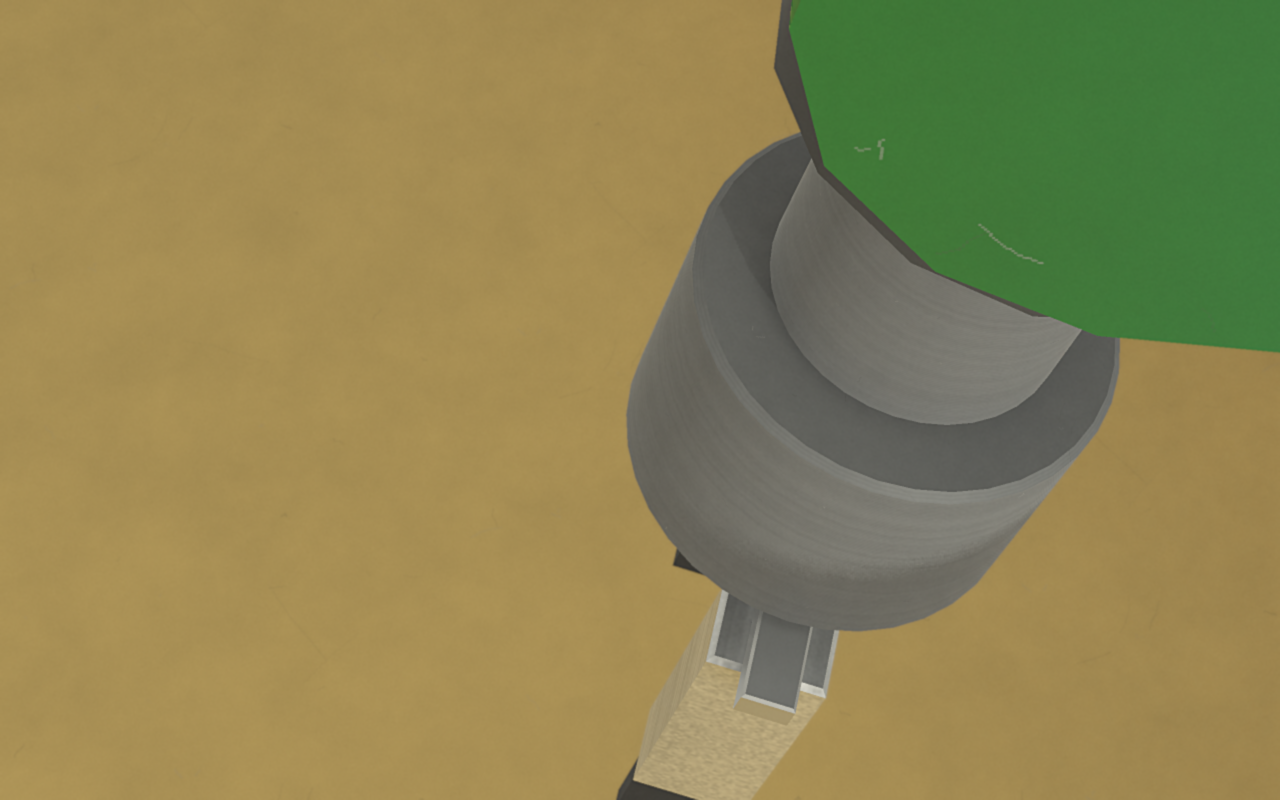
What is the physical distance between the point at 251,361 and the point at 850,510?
4.275 ft

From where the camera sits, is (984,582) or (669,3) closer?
(984,582)

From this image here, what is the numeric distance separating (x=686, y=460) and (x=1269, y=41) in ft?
0.528

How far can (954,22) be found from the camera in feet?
0.808

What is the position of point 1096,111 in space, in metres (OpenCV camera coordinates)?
(0.047, -0.030, 0.255)

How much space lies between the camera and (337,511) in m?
1.575

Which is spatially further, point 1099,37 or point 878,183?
point 878,183

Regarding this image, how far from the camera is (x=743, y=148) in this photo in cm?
173.4

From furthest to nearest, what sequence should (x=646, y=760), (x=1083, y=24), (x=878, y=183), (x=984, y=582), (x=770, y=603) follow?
(x=984, y=582) > (x=646, y=760) > (x=770, y=603) > (x=878, y=183) > (x=1083, y=24)

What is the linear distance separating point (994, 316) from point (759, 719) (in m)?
0.105

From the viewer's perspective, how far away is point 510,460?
1.594m

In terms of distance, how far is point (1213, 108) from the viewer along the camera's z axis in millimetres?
253

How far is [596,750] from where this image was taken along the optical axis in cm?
148.1

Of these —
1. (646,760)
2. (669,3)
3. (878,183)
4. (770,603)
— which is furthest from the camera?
(669,3)

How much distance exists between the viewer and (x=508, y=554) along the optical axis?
1556 mm

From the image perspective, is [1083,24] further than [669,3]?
No

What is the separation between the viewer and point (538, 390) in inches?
63.94

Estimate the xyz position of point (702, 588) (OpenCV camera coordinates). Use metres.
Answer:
(0.039, 0.118, 1.541)

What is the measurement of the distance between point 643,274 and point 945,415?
131.4 centimetres

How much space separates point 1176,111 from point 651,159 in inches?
58.40

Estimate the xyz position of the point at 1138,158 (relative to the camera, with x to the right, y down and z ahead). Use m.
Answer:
(0.053, -0.025, 0.261)

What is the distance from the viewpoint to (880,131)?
26.2 centimetres

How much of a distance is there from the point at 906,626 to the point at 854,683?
0.170ft
